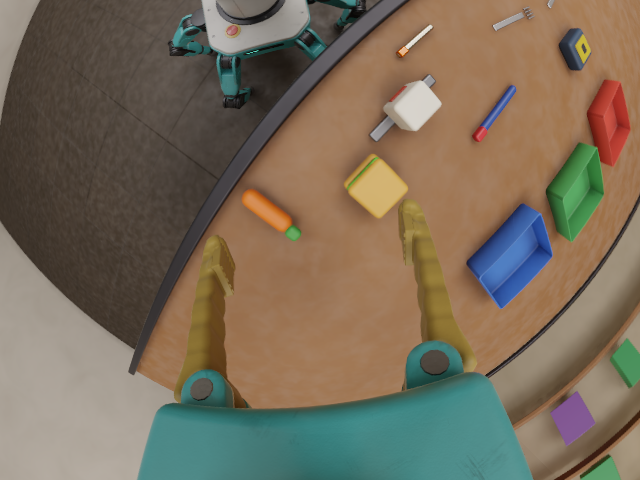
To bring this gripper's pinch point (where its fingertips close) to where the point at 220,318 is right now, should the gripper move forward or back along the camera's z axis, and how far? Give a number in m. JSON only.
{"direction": "back", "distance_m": 0.058}

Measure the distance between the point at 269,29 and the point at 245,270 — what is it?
0.637 m

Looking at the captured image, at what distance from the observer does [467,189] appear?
1.052 ft

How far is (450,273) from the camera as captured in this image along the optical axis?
15.51 inches

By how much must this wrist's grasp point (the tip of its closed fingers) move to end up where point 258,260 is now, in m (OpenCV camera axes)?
(-0.087, 0.034, 0.184)

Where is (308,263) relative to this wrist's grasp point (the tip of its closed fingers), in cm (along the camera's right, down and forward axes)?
(-1.2, 3.8, 19.1)

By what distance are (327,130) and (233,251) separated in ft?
0.709

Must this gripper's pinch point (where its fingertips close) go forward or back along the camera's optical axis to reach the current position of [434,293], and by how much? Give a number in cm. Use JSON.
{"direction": "back", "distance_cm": 8.6}

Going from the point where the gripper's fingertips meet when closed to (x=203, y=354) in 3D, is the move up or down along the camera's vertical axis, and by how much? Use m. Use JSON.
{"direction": "down", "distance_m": 0.049}

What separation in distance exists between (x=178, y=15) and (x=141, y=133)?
0.630 m

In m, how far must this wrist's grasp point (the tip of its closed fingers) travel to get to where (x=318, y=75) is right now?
0.189

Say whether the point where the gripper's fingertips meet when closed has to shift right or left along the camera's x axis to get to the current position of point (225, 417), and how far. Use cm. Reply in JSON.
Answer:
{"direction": "left", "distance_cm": 1.9}

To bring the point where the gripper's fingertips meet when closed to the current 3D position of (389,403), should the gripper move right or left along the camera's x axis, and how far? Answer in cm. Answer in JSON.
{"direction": "right", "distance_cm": 2.2}

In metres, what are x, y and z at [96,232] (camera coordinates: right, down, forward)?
(-1.498, -0.050, 1.173)

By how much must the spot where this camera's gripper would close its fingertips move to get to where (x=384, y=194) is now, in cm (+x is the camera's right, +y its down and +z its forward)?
(8.1, -5.0, 10.1)

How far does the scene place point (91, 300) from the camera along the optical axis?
145.8 cm

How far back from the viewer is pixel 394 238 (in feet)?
1.162

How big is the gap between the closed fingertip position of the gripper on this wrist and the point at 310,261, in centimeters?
19.3

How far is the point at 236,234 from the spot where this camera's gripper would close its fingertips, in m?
0.198

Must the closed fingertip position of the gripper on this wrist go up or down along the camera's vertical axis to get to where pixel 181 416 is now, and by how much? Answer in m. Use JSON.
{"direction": "down", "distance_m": 0.052}
